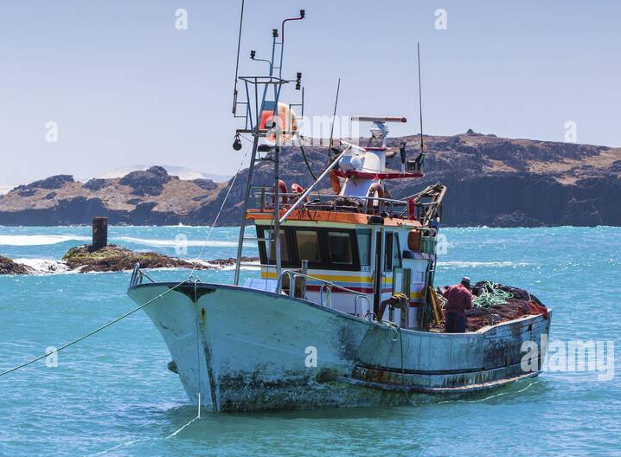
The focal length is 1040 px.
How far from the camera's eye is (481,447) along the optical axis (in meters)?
20.9

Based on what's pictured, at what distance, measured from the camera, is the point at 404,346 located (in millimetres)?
22934

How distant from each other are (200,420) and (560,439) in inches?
296

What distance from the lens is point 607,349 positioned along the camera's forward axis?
37234 mm

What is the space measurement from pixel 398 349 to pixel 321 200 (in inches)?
161

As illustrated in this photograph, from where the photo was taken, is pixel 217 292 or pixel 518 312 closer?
pixel 217 292

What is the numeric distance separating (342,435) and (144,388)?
8938 millimetres

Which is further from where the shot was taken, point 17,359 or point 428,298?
point 17,359

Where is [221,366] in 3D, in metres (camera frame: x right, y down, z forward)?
(-1.78, 2.77, 20.98)

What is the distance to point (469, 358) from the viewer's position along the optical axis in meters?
25.8

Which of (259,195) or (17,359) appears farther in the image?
(17,359)

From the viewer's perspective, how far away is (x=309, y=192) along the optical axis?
22.9m

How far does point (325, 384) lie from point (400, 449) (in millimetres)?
2358

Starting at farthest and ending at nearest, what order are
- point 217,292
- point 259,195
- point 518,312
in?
point 518,312 > point 259,195 > point 217,292

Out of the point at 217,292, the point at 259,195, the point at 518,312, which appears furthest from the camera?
the point at 518,312

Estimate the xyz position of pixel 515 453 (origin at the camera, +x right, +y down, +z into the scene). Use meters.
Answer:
(3.97, 4.36, 20.33)

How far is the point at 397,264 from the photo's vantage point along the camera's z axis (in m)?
24.4

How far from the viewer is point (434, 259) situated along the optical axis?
2730cm

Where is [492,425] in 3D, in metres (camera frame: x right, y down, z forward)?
(4.02, 4.34, 23.13)

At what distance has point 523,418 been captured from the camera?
2407 cm

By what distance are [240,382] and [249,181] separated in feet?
14.5

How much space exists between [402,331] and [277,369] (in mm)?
3042

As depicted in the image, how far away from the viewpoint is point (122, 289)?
211 ft
